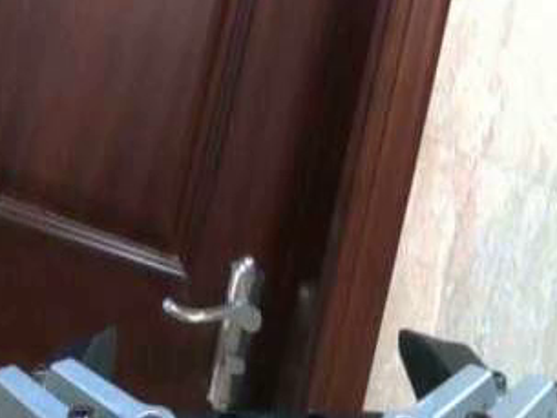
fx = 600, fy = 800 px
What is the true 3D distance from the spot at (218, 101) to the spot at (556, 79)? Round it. 41 centimeters
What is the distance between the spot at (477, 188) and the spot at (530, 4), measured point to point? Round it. 18 centimeters
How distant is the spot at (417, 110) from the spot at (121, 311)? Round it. 37 centimeters
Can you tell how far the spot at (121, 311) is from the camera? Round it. 68 centimeters
